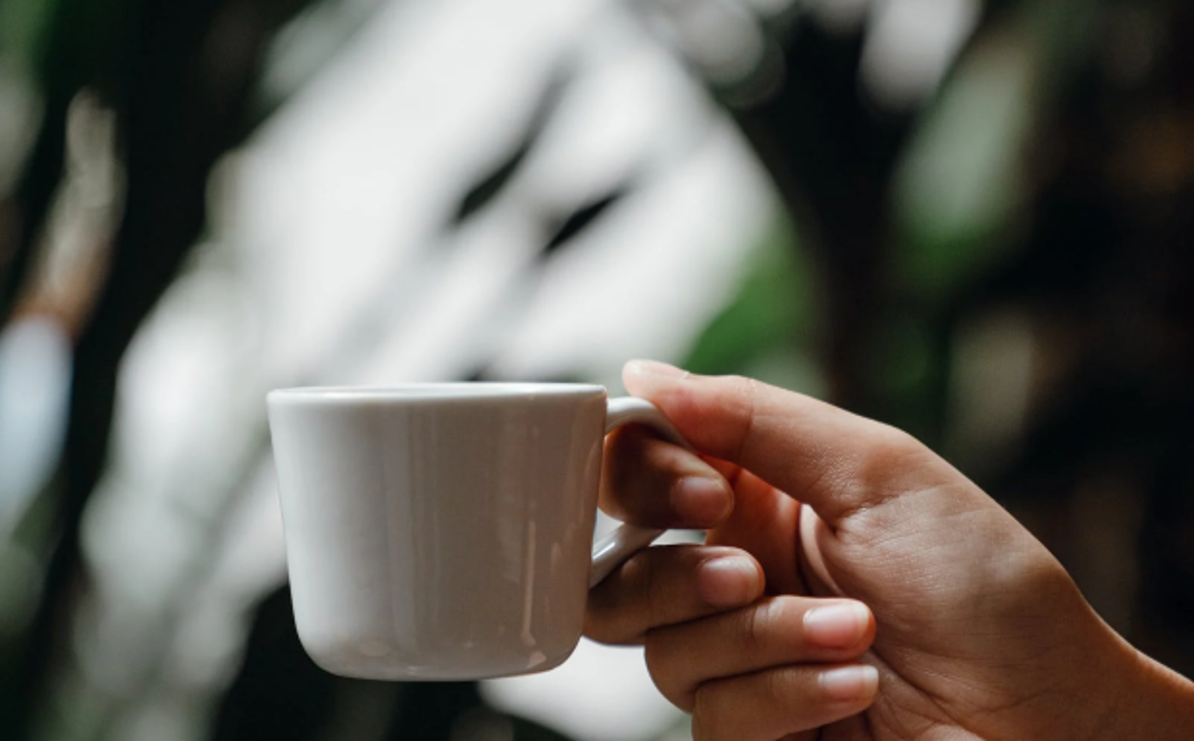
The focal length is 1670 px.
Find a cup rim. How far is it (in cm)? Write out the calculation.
Pixel: (432, 393)
Endpoints: (266, 397), (605, 389)
Apparent span = sqrt((605 - 266)^2 + (397 - 389)^2) = 339 px
Physical span ≈ 7.0 cm
Distance from the camera = focal length * physical span / apparent span = 1670 * 7.0 / 339 = 34.5 cm
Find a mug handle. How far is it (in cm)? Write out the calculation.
Pixel: (628, 532)
Endpoints: (597, 584), (646, 401)
Apparent span = sqrt((646 - 597)^2 + (584 - 401)^2) = 189 px
Physical span ≈ 4.5 cm
Distance from the camera = focal length * physical span / apparent span = 1670 * 4.5 / 189 = 39.8 cm
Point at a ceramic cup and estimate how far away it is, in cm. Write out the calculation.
Pixel: (445, 522)
Endpoints: (287, 553), (680, 441)
Apparent span = sqrt((680 - 287)^2 + (553 - 441)^2) = 409 px
Physical span ≈ 8.6 cm
Distance from the camera = focal length * physical span / apparent span = 1670 * 8.6 / 409 = 35.1 cm
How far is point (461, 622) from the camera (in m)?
0.349
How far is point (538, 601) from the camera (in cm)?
35.7
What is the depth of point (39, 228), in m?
0.530
